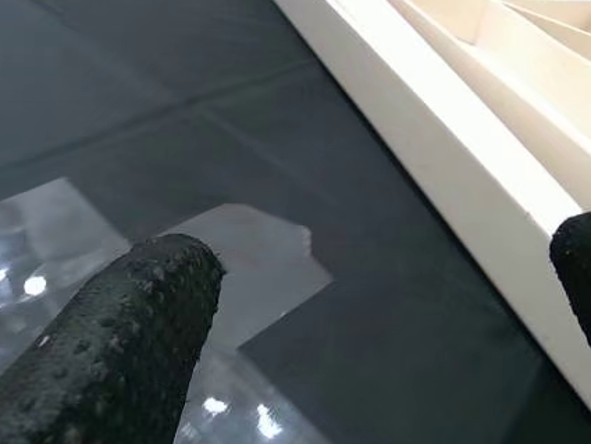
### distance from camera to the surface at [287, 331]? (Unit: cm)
18.4 centimetres

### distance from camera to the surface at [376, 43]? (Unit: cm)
26.3 centimetres

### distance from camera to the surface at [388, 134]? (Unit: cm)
25.9 centimetres

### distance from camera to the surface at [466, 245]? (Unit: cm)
21.5 centimetres

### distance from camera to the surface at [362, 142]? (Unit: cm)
26.4 centimetres

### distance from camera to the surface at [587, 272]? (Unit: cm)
8.6 centimetres

